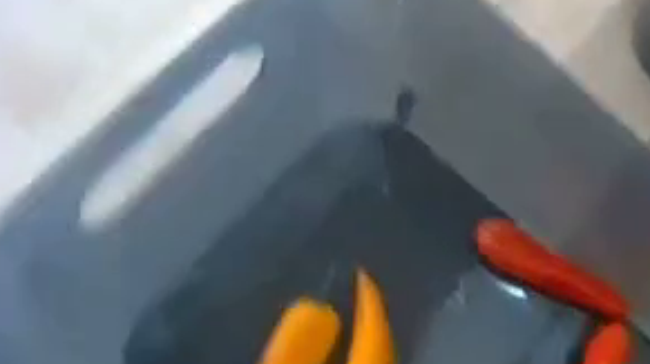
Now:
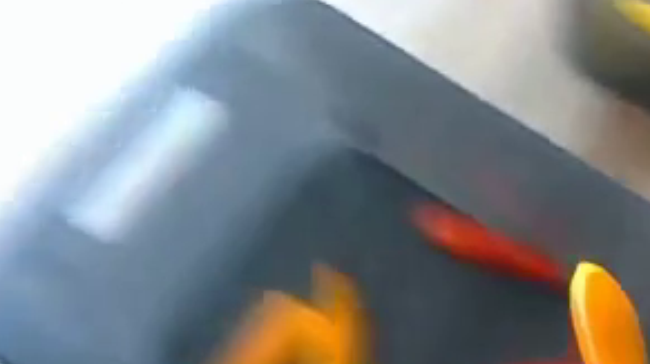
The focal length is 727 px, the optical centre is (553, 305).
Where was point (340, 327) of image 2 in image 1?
[370, 349]
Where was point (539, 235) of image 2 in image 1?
[613, 268]
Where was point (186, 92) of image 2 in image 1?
[247, 49]
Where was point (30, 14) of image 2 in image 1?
out of view
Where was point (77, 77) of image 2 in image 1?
out of view
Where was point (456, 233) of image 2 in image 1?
[512, 248]
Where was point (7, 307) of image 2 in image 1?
out of view
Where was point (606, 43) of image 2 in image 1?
out of view
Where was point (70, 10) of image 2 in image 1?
out of view
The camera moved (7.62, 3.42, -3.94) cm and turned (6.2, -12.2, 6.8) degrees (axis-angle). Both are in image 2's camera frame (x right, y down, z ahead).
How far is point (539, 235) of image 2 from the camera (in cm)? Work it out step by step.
In image 1: (613, 268)
Lens distortion: small
With the camera's turn undone = (613, 268) rotated by (-6.2, 12.2, -6.8) degrees = (774, 330)
Parallax in x = 774 - 539 = 235 px
Pixels from centre = 774 - 553 = 221 px
Depth = (focal length × move right - pixels from centre × move ahead) / parallax = (727 × 7.62 - 221 × (-3.94)) / 235 = (5539.74 - (-870.74)) / 235 = 6410.48 / 235 = 27.3 cm
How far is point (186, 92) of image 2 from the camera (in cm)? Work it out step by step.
In image 1: (247, 49)
Lens distortion: small
With the camera's turn undone = (247, 49) rotated by (-6.2, 12.2, -6.8) degrees = (402, 173)
Parallax in x = 402 - 186 = 216 px
Pixels from centre = 402 - 553 = -151 px
Depth = (focal length × move right - pixels from centre × move ahead) / parallax = (727 × 7.62 - (-151) × (-3.94)) / 216 = (5539.74 - 594.94) / 216 = 4944.8 / 216 = 22.9 cm
